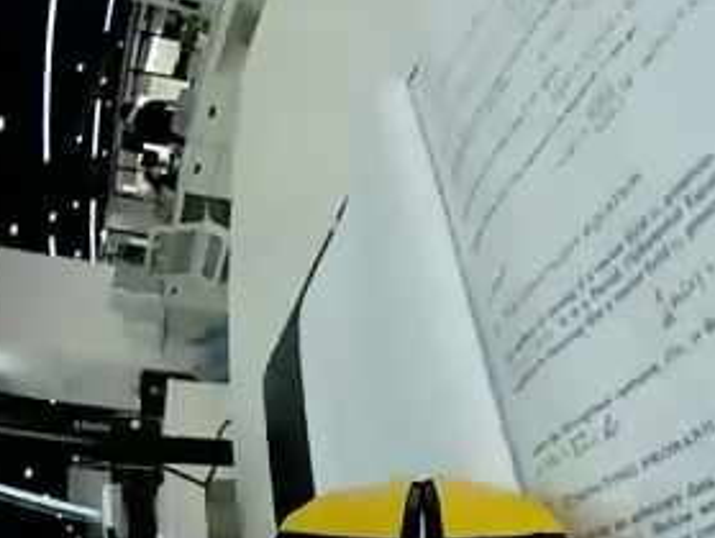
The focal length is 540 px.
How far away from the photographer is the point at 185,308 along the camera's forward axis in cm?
349.5

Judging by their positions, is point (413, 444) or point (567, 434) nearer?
point (567, 434)

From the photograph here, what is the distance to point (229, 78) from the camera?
2461 mm

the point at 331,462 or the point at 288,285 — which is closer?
the point at 331,462

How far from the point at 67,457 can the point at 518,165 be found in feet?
1.860

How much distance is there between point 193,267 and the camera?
10.621 ft

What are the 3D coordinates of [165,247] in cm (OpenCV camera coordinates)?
(-117.5, -12.4, 315.5)

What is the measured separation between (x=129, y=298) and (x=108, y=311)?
0.673m

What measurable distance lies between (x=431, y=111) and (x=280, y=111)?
14.56 inches

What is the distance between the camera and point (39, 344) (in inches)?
151.66

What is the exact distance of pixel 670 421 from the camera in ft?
0.257

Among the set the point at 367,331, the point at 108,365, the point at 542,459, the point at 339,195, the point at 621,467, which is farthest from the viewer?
the point at 108,365

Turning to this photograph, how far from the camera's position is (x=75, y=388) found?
14.021 feet

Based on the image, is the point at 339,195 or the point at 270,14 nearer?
the point at 339,195

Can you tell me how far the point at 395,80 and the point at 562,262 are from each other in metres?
0.164

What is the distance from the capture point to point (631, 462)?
0.085 m

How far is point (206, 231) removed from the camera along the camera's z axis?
3040 millimetres

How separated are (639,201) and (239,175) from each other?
68.5 cm

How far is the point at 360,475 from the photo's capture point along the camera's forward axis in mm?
217

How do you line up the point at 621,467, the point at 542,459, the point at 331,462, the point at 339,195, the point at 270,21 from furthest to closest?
the point at 270,21 → the point at 339,195 → the point at 331,462 → the point at 542,459 → the point at 621,467

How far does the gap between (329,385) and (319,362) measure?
0.085ft

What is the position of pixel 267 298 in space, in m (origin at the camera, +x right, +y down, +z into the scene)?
(-0.076, 0.025, 0.451)

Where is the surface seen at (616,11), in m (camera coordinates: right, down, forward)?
(0.055, -0.056, 0.098)
